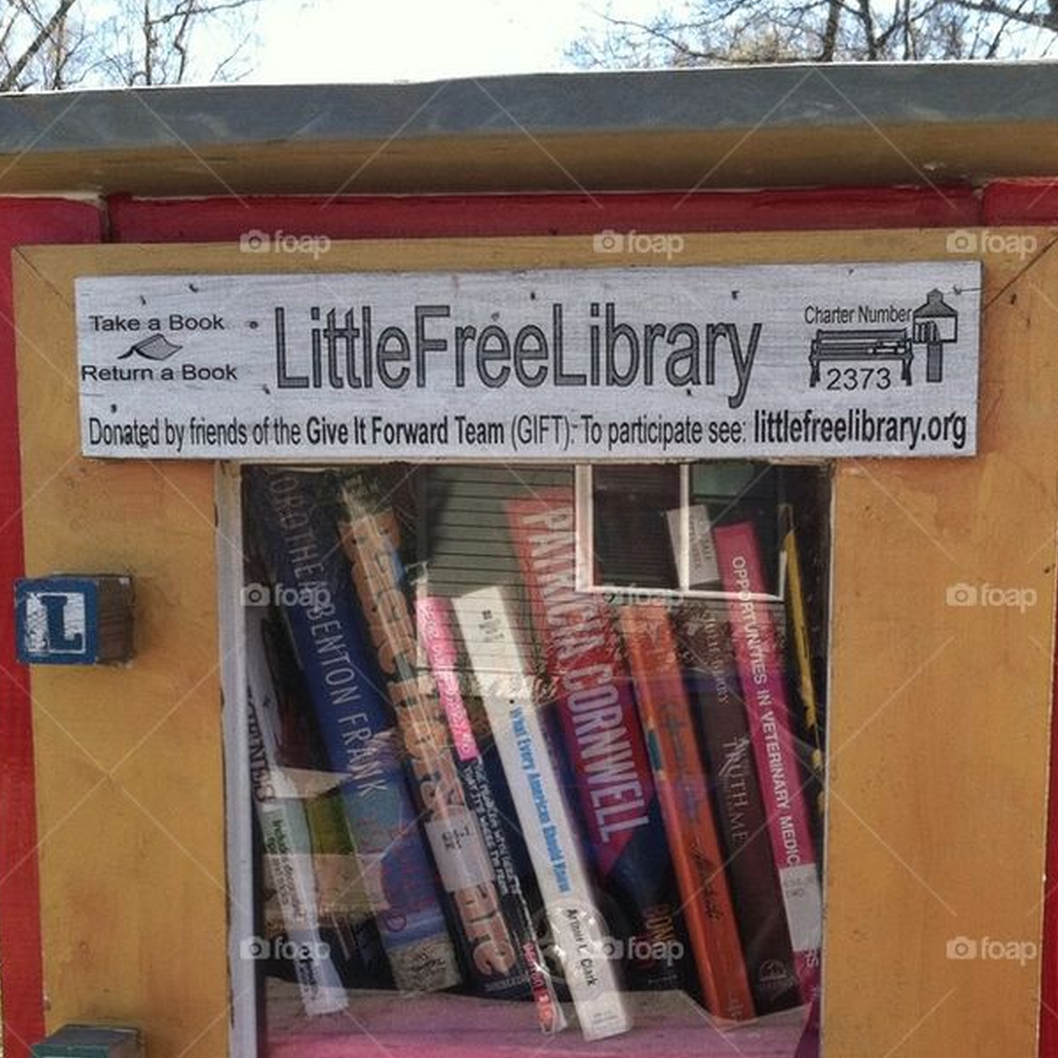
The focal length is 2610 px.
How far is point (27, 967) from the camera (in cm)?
99.8
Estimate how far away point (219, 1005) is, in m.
0.97
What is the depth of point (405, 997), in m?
1.06
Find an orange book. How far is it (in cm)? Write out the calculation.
Position in the image: (686, 806)
Edge pixels: (642, 603), (732, 1014)
Apparent size = sqrt((732 - 642)**2 + (1014 - 603)**2) = 421 px
Real size ~ 16.9 cm
Distance = focal length * real size / apparent size = 2610 * 16.9 / 421 = 104.8 cm
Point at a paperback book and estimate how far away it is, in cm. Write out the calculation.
Position in the image: (354, 719)
Edge pixels: (278, 472), (435, 988)
Apparent size = sqrt((435 - 278)**2 + (988 - 472)**2) = 539 px
Real size ~ 21.7 cm
Distance = focal length * real size / apparent size = 2610 * 21.7 / 539 = 105.1 cm
